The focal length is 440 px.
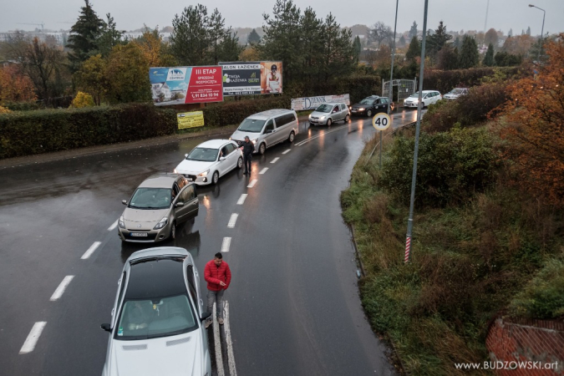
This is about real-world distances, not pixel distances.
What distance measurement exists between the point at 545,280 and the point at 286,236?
710 cm

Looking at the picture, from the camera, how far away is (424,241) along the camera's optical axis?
11.6m

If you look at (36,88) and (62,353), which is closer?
(62,353)

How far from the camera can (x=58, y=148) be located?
77.8 feet

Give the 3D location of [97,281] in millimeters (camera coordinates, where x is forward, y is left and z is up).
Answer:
(10445, 4385, -2212)

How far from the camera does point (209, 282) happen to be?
881cm

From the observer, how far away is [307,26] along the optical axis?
130 ft

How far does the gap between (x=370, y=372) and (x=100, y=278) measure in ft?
21.8

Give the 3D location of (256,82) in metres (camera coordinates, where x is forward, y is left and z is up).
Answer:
(34.72, 1.98, 8.34)

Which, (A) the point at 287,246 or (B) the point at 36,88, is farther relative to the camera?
(B) the point at 36,88

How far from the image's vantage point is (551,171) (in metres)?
9.61

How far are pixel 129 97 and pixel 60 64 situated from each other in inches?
1140

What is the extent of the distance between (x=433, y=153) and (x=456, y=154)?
2.22 feet

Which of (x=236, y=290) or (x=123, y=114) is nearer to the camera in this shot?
(x=236, y=290)

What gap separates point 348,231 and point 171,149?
14077 millimetres

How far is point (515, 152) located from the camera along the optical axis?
11445 millimetres

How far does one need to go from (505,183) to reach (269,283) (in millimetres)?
7150

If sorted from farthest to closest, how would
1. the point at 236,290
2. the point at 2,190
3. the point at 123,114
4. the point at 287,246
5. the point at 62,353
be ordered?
the point at 123,114
the point at 2,190
the point at 287,246
the point at 236,290
the point at 62,353

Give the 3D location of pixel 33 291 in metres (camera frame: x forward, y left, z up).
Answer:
(10.01, 5.66, -2.35)

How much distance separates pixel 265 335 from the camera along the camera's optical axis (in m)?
8.58

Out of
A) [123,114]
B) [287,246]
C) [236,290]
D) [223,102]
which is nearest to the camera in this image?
[236,290]

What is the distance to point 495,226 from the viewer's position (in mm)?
10742

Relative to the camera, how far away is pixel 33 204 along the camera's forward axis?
15.7m
